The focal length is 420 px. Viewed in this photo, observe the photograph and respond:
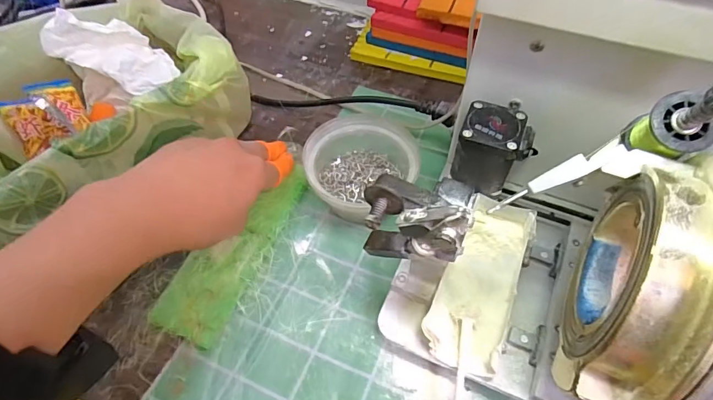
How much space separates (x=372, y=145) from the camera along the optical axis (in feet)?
1.319

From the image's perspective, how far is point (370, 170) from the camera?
1.255 ft

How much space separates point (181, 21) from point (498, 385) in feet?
1.355

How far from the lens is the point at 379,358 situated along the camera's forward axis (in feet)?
1.038

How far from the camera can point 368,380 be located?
0.308m

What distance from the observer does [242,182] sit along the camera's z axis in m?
0.300

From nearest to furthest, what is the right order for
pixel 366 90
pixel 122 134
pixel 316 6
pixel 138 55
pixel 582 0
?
pixel 582 0, pixel 122 134, pixel 138 55, pixel 366 90, pixel 316 6

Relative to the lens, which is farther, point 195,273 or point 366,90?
point 366,90

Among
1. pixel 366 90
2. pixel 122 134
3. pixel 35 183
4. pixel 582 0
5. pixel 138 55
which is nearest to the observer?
pixel 582 0

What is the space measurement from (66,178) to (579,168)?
0.335 m

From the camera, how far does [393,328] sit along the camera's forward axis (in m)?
0.311

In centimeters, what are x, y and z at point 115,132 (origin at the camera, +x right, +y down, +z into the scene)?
(-18.2, -5.1, 31.9)

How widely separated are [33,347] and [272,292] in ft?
0.532

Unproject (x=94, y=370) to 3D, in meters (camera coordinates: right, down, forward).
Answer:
(-0.167, 0.109, 0.271)

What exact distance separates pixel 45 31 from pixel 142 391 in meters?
0.292

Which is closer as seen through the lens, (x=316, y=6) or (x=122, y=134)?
(x=122, y=134)

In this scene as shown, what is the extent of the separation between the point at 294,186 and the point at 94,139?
16.2cm

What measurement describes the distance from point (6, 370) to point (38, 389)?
0.024 m

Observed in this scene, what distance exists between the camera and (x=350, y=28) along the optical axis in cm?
55.2

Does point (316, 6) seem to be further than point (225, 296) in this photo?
Yes

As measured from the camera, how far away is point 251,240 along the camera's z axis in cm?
36.1

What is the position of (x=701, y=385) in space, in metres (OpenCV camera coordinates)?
(0.116, 0.062, 0.142)

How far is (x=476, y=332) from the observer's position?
0.303m
